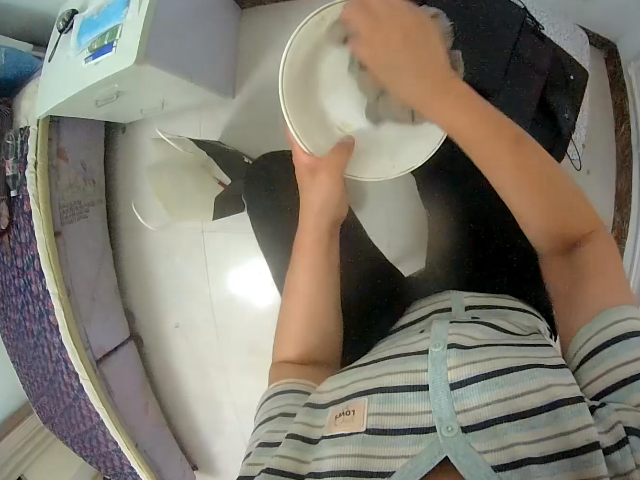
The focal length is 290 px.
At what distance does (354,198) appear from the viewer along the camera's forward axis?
81.0 centimetres

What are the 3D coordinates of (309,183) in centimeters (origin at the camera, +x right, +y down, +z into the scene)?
(-1.1, -5.6, 28.5)

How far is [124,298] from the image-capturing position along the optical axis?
95.5 cm

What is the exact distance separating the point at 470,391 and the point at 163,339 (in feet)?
3.90

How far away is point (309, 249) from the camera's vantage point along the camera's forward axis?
0.33 m

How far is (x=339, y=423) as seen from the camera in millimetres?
203

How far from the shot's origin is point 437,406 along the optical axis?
17.9 centimetres

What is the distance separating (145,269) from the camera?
3.146ft

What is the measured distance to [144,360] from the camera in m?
1.04

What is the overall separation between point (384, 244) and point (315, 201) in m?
0.58

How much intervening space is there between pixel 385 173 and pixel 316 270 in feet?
0.44

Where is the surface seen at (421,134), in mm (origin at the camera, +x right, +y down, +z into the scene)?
(116, -122, 307)

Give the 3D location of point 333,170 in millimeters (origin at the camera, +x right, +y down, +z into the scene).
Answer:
(13, -68, 281)

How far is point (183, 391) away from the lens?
3.593 feet

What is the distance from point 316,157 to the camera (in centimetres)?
27.9

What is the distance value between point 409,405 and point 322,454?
7.9 cm
